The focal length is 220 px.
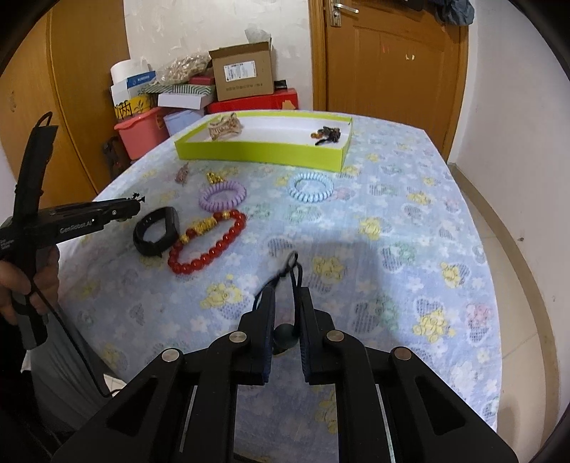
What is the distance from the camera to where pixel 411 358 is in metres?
0.06

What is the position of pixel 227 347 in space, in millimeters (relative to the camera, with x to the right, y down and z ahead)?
(-19, 36, 65)

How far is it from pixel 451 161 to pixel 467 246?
1410 mm

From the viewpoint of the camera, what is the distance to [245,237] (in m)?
0.20

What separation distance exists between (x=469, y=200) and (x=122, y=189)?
5.185 feet

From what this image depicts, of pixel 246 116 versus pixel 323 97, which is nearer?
pixel 246 116

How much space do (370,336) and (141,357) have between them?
166mm

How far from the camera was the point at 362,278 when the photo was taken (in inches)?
6.30

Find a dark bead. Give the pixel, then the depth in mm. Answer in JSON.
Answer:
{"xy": [286, 335], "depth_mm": 103}

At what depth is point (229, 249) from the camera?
0.19m

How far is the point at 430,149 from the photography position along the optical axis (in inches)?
12.52

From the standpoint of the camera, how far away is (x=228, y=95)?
2.538 feet

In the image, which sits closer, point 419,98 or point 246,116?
point 246,116

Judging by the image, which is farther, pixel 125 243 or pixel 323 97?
pixel 323 97

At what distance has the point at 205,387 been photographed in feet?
0.16

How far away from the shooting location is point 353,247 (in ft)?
0.59

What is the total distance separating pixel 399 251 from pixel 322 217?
80 mm

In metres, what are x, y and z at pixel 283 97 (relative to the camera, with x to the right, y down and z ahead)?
(-0.002, -0.598, 0.791)
